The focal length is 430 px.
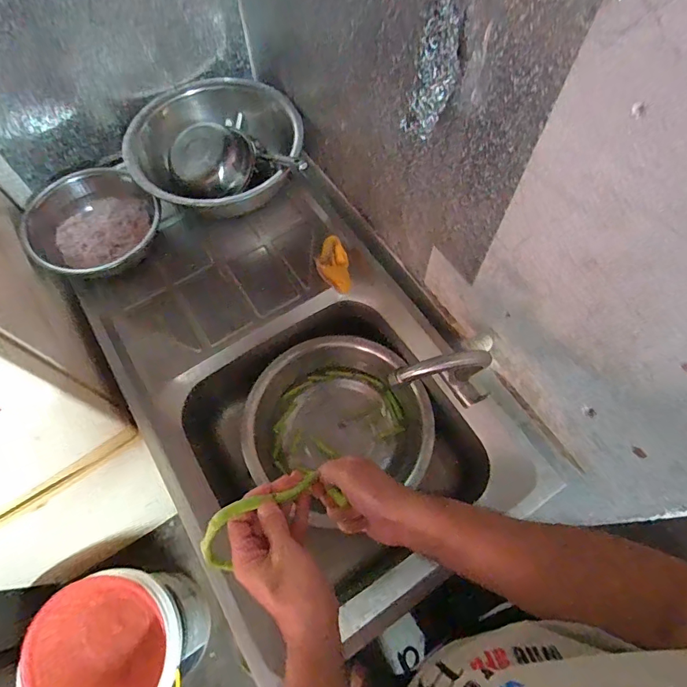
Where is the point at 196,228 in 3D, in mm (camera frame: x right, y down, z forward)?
(-304, -238, 889)

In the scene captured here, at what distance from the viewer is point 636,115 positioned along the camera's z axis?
1.076 feet

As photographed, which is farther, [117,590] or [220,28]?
[117,590]

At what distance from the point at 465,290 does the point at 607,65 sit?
0.36 metres

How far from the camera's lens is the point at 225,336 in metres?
0.79

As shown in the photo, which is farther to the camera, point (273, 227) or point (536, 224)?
point (273, 227)

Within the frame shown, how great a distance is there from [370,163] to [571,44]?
1.386 feet

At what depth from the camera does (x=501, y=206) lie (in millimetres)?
505

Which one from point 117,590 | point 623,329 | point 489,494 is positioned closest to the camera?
point 623,329

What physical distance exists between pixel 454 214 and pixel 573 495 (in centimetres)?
48.7

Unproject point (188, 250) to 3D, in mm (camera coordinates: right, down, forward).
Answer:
(-310, -185, 856)

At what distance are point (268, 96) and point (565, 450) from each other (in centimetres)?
86.9

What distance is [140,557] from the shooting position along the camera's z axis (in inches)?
47.48

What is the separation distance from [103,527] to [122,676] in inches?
13.72

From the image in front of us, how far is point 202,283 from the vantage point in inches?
32.40

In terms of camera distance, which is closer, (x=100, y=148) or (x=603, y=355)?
(x=603, y=355)

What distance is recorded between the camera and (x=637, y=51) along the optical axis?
306 millimetres

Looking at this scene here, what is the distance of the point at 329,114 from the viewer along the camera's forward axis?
777 millimetres

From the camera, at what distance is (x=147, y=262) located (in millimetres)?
828

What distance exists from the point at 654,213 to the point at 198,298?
0.70m

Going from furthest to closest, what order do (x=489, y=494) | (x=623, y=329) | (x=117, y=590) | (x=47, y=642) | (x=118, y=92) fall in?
(x=117, y=590) > (x=47, y=642) > (x=118, y=92) > (x=489, y=494) > (x=623, y=329)

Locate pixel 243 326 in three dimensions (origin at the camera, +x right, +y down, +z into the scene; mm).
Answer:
(-185, -32, 795)

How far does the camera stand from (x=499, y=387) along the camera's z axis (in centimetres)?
72.7
